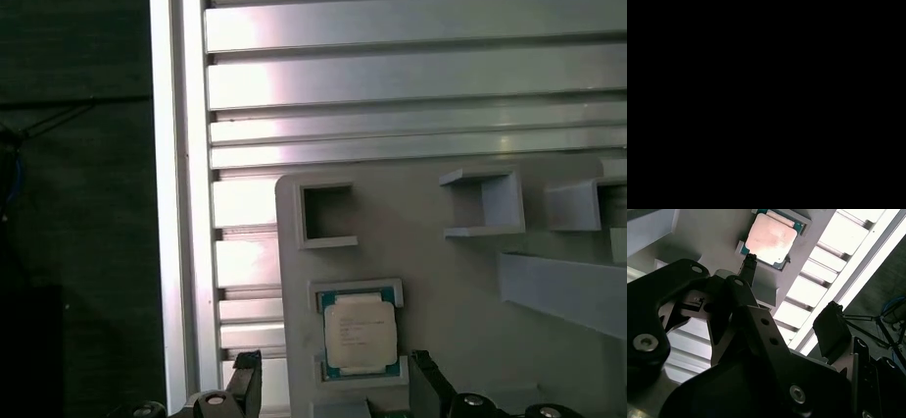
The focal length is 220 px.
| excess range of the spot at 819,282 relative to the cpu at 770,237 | 5.2 centimeters |
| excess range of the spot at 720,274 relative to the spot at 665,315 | 3.2 centimeters |
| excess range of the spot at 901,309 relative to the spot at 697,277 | 108.9 centimeters |
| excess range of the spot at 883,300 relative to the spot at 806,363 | 114.7 centimeters |
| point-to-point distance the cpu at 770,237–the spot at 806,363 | 15.6 centimeters |
